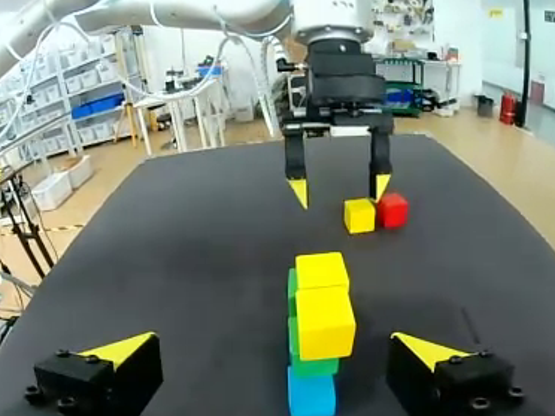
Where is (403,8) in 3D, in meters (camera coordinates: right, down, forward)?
(1.751, -2.882, 3.568)

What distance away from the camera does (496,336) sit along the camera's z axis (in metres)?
0.21

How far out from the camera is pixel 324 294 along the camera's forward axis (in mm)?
171

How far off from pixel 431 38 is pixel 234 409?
499.5 centimetres

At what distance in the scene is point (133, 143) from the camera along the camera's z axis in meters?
3.83

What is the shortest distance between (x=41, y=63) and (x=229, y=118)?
323.8 cm

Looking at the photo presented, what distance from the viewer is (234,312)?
11.02 inches

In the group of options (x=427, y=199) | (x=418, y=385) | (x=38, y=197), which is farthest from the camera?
(x=38, y=197)

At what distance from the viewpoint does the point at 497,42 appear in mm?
3376

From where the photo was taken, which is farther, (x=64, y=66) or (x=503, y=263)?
(x=64, y=66)

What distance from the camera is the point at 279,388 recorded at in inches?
8.11

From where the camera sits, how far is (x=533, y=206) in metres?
1.70

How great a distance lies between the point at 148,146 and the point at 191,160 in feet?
6.27

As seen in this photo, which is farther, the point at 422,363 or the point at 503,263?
the point at 503,263

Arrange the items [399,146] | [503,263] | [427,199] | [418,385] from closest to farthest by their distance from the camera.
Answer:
[418,385] → [503,263] → [427,199] → [399,146]

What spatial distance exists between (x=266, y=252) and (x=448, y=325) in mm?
209

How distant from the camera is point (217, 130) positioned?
10.265 feet

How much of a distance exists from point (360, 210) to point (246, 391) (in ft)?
0.78

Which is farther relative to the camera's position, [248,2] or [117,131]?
[117,131]

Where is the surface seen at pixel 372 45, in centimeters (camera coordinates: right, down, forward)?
(130.5, -230.8, 387.6)

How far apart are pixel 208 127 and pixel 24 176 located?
9.874ft

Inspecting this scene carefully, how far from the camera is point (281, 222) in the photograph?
405 mm

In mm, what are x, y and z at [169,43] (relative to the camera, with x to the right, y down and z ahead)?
(-1490, -2282, 3754)
